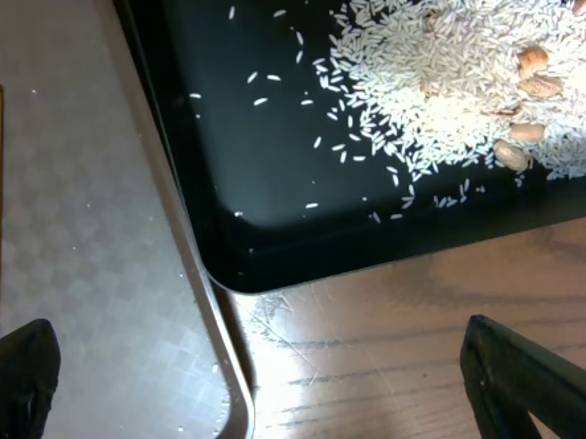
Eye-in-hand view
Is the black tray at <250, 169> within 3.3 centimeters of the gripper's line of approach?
Yes
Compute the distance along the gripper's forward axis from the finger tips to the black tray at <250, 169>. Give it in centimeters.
Still 15.3 centimeters.
